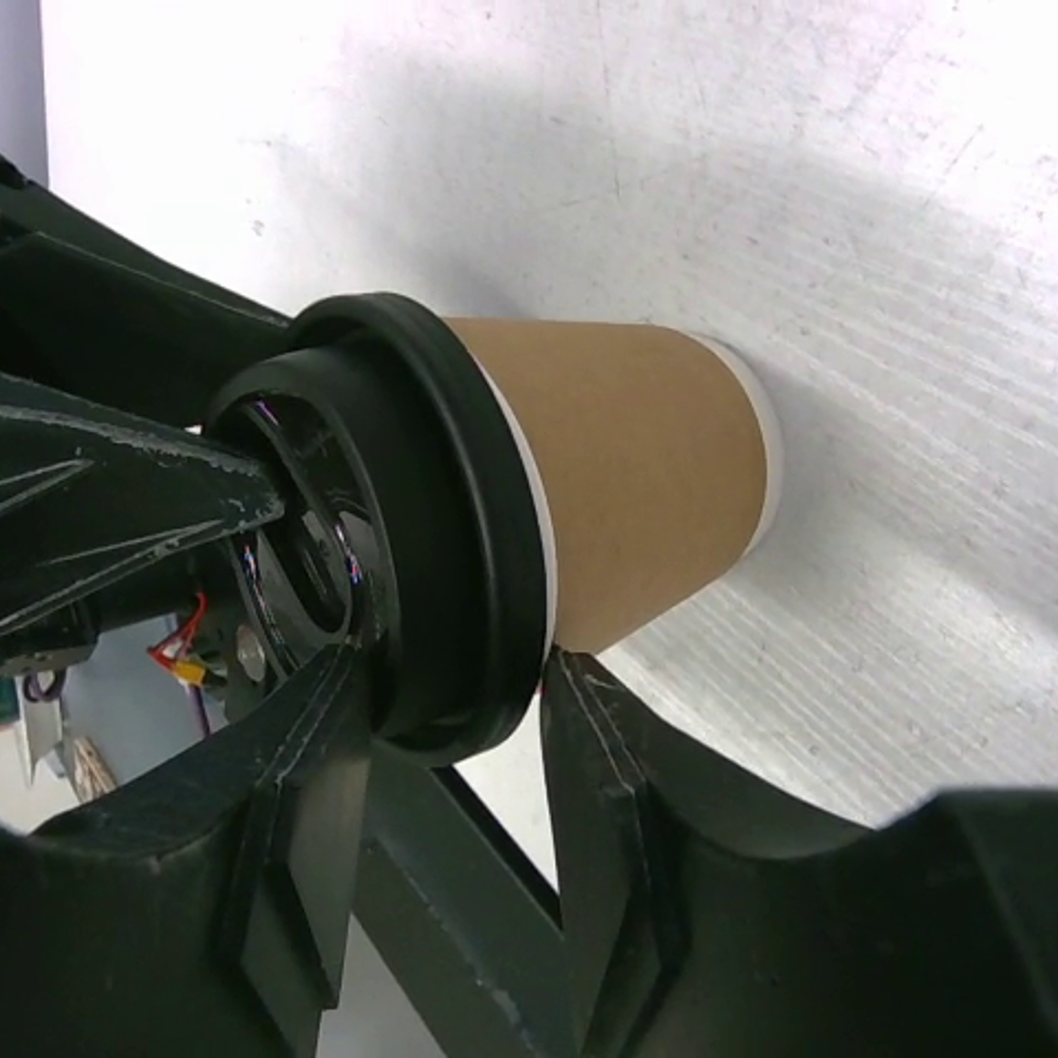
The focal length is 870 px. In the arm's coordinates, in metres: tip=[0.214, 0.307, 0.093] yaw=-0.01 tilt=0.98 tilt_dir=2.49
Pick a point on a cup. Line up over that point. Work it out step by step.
Cup: at (646, 430)
Going straight down, the gripper lands at: (747, 522)
Gap right in the picture ~ 0.007 m (measured parallel to the ground, though from here the point appears left of the landing spot)
Gap up in the picture ~ 0.030 m
Picture right, in the arm's axes = (cos(yaw), sin(yaw)) = (cos(-0.01), sin(-0.01)) = (1.000, -0.010)
Picture up, in the arm's axes = (-sin(yaw), cos(yaw)) = (0.010, 1.000)
Move = gap right * picture right + gap up * picture up = 0.007 * (1.000, -0.010) + 0.030 * (0.010, 1.000) = (0.007, 0.030) m
New position = tip + move = (0.214, 0.307) + (0.007, 0.030) = (0.221, 0.337) m
Length of the move = sqrt(0.007**2 + 0.030**2) = 0.031 m
Lined up before the move (within 0.02 m)? 0.031 >= 0.02, so no
